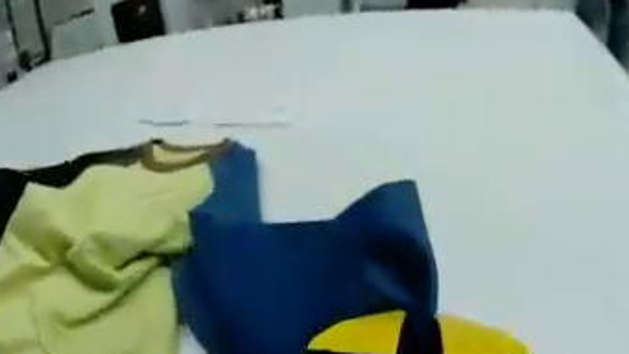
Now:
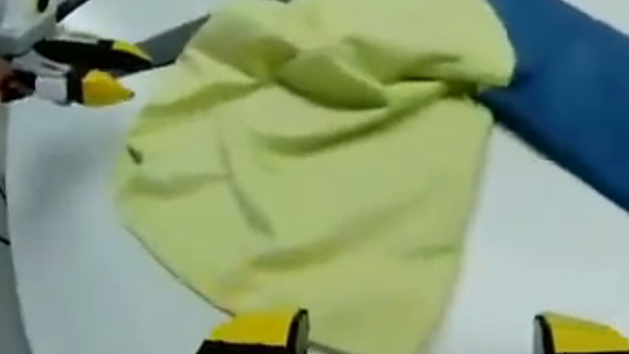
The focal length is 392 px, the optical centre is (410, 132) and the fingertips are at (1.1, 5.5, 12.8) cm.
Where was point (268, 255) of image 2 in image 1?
out of view
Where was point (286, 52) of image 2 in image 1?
[66, 242]
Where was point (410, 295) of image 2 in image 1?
out of view
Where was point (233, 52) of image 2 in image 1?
[34, 238]
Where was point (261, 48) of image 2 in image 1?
[50, 237]
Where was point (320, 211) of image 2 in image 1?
out of view
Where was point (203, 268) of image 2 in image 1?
out of view
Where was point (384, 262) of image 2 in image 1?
out of view
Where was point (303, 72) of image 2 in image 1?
[76, 260]
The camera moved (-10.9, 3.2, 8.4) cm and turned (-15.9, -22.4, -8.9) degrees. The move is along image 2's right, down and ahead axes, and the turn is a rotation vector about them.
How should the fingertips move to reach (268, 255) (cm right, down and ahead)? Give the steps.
In image 1: out of view, so can't triangulate
Estimated depth ≈ 16.8 cm
Right of the camera ≈ -6.6 cm
Down from the camera ≈ 5.7 cm
Offset = (right, down, depth) - fingertips = (-6.6, 5.7, 16.8) - (1.1, 5.5, 12.8) = (-7.7, 0.2, 4.0) cm
Between the fingers? no
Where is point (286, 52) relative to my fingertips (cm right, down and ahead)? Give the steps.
In image 1: (66, 242)
Lens distortion: too large to triangulate
Estimated depth ≈ 27.4 cm
Right of the camera ≈ -9.1 cm
Down from the camera ≈ -5.9 cm
Offset = (right, down, depth) - fingertips = (-9.1, -5.9, 27.4) - (1.1, 5.5, 12.8) = (-10.2, -11.4, 14.6) cm
Between the fingers? no
